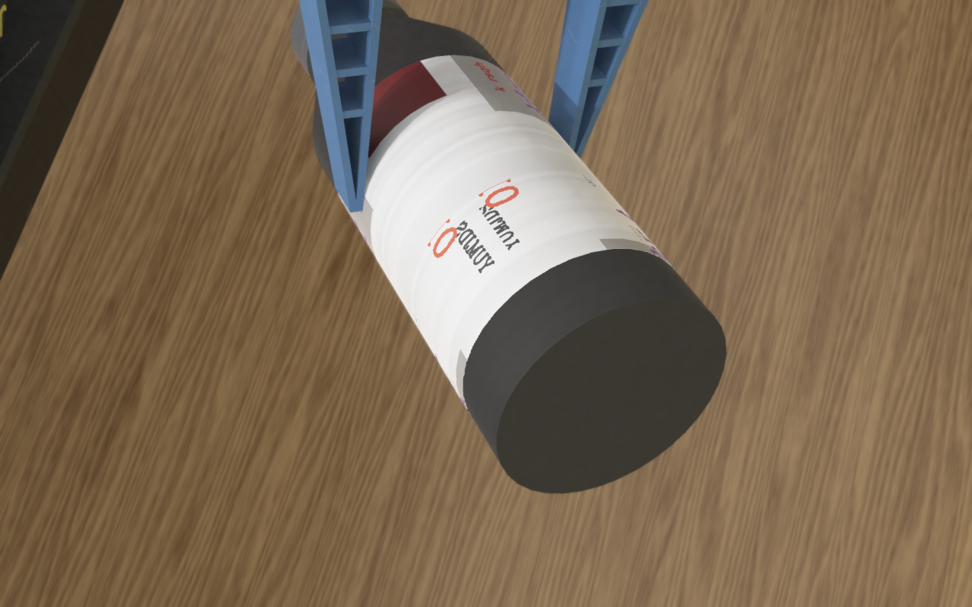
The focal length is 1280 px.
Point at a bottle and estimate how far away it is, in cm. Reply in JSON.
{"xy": [522, 267], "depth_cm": 23.3}
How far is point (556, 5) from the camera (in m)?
1.470
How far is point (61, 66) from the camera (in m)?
0.396
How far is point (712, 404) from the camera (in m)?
1.337
